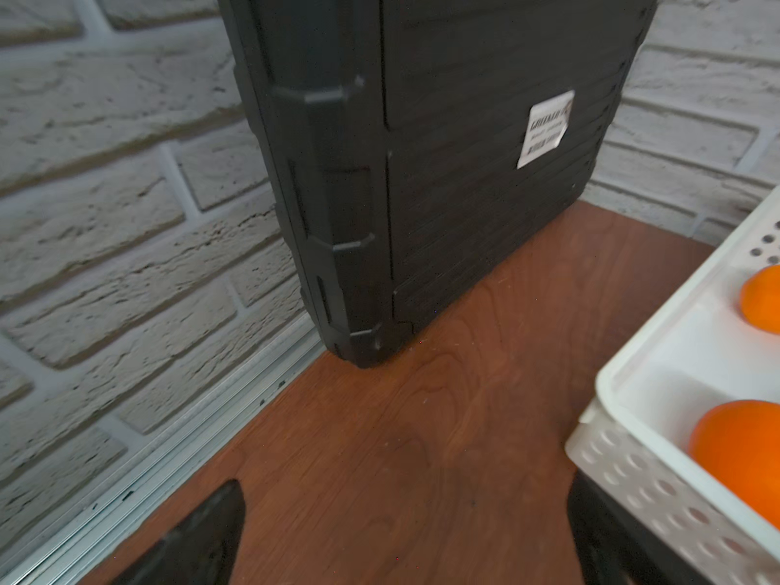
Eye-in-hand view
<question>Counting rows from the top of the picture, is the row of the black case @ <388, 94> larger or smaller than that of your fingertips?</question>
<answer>smaller</answer>
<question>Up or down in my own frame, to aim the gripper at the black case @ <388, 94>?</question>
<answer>up</answer>
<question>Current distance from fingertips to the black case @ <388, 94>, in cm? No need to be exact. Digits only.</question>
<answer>14</answer>
